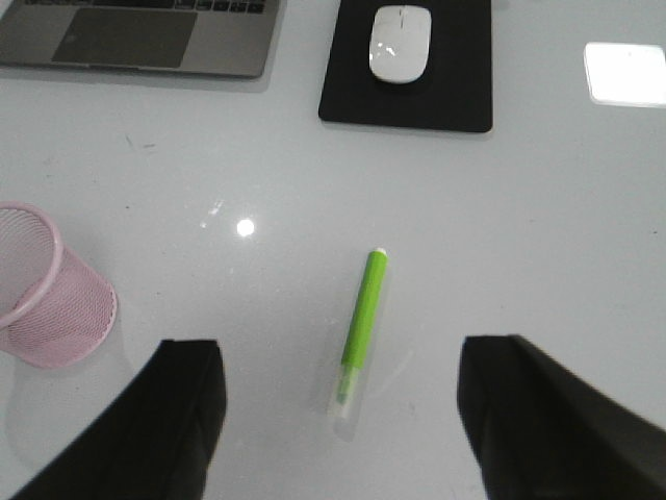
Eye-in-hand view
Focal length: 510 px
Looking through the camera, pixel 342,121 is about 0.486 m away.
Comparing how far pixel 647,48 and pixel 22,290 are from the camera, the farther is pixel 647,48.
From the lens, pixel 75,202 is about 0.455 m away.
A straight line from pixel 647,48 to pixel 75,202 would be 0.570 m long.
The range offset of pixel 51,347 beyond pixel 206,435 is 0.256 m.
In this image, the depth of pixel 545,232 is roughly 0.423 m.
